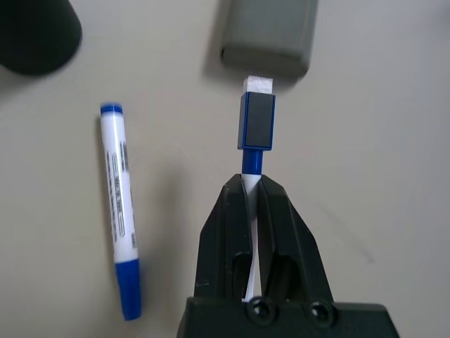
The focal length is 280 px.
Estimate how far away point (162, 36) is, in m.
0.201
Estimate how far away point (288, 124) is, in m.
0.199
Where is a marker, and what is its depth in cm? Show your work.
Pixel: (111, 113)
Edge pixels: (111, 103), (132, 320)
Apparent size = sqrt((132 - 111)**2 + (320 - 103)**2) = 218 px
Physical size ~ 13.4 cm
Depth = focal length * physical size / apparent size = 280 * 13.4 / 218 = 17.2 cm
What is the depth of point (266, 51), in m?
0.175
